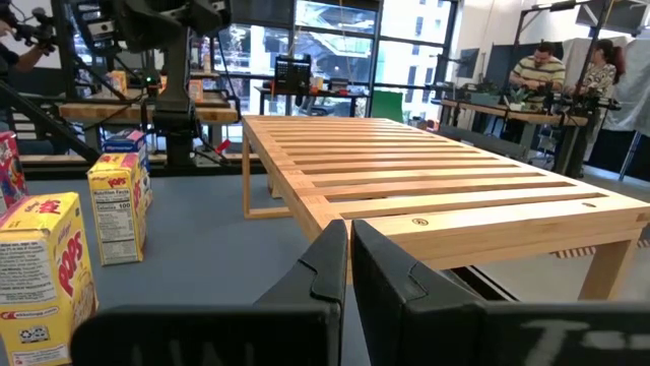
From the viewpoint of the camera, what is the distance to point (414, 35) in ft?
11.511

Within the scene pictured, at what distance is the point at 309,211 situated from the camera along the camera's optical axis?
0.157 meters

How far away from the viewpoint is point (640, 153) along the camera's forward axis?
2.521m

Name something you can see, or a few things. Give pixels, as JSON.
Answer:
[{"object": "table", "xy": [516, 110]}]

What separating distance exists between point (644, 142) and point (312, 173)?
3.359 m

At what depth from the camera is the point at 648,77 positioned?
2334mm

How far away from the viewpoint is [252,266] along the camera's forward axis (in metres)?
0.387

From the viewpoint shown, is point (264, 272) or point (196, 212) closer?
point (264, 272)

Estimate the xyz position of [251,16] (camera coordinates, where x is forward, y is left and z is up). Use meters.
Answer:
(2.753, 0.605, 1.373)

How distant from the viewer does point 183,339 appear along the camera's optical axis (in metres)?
0.035

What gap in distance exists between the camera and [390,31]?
3398 millimetres

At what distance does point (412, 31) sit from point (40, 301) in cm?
385.7

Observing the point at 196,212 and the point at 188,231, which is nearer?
the point at 188,231

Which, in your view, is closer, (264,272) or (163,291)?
(163,291)

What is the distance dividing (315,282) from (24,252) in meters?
0.199

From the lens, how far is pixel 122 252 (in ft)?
1.223

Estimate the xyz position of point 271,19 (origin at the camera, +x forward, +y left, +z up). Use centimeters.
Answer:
(282.1, 44.4, 137.9)

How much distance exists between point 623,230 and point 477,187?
4.12 inches
